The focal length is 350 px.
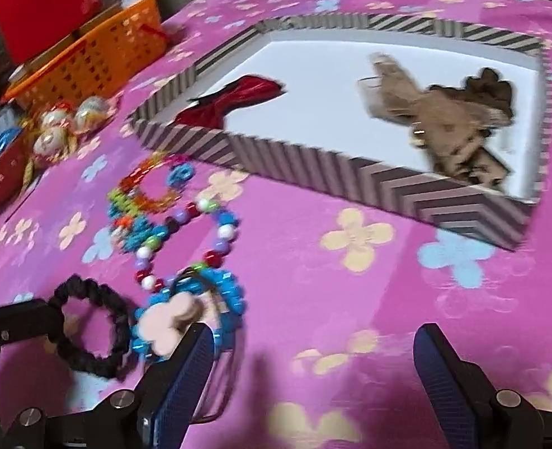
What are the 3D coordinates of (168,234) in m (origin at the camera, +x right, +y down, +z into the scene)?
(-0.073, 0.006, 0.225)

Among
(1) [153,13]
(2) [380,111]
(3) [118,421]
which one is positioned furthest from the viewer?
(1) [153,13]

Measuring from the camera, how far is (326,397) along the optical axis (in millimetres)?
132

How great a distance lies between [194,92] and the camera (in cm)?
34.9

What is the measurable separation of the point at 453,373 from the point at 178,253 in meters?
0.18

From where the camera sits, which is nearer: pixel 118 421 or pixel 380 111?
pixel 118 421

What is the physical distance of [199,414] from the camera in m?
0.14

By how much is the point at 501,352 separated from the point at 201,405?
0.456 feet

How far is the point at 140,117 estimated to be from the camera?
1.011 feet

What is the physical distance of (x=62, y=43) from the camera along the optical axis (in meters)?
0.41

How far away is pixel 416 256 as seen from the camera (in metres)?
0.16

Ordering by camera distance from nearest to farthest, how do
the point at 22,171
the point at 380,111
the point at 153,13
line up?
the point at 380,111
the point at 22,171
the point at 153,13

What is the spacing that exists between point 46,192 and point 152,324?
30.9 cm

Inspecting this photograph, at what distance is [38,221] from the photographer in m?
0.32

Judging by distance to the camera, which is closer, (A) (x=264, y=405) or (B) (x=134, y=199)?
(A) (x=264, y=405)

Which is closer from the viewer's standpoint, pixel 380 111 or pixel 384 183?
pixel 384 183

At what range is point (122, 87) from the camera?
518mm

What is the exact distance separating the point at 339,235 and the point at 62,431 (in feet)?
0.52

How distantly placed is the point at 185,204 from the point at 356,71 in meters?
0.20

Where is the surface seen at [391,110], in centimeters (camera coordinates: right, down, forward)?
(7.9, -8.0, 22.1)

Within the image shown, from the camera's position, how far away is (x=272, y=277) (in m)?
0.18

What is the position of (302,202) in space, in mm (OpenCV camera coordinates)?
(16, -13, 210)

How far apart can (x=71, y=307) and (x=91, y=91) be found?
0.41 meters
